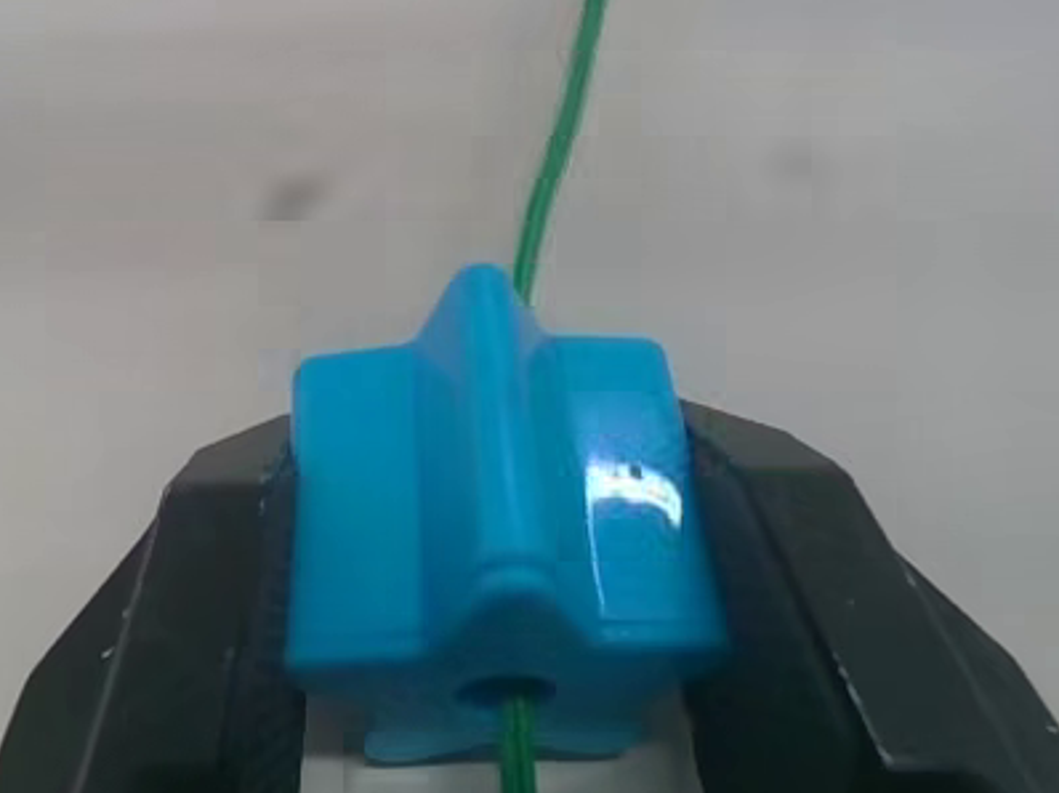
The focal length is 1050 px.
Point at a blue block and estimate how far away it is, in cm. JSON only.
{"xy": [501, 541], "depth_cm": 6.8}
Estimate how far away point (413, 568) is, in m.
0.078
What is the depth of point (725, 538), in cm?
7.5
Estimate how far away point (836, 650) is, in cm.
6.1
